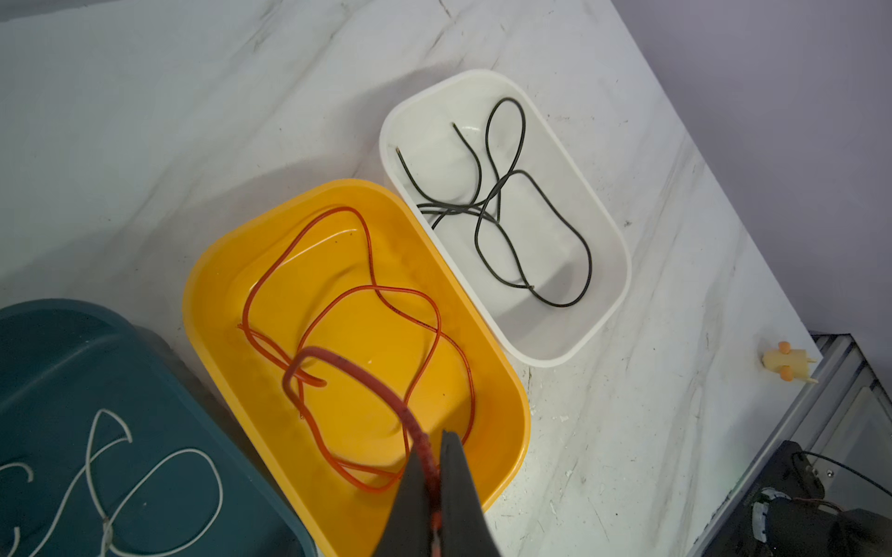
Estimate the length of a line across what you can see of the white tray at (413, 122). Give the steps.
Physical span ≈ 24.5 cm
Edge pixels: (426, 89), (593, 335)
Span in pixels = √((593 − 426)² + (335 − 89)²) = 297 px
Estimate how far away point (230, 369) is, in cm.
20.1
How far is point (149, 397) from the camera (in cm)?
22.7
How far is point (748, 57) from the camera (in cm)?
42.9
